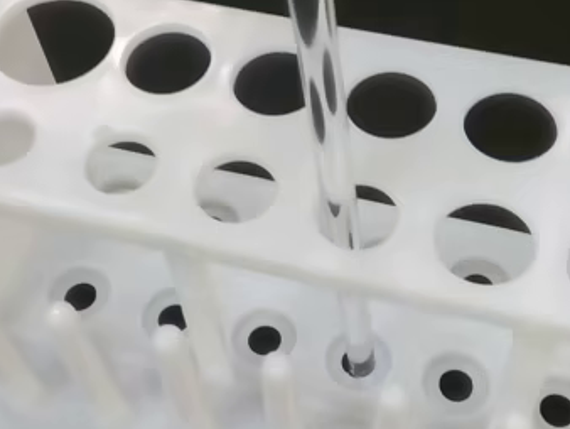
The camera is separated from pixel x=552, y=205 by 22.4 centimetres.
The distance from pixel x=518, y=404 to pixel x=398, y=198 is 5.5 centimetres.
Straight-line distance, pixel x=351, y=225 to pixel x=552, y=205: 4.4 centimetres.
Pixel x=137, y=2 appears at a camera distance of 26.6 centimetres.
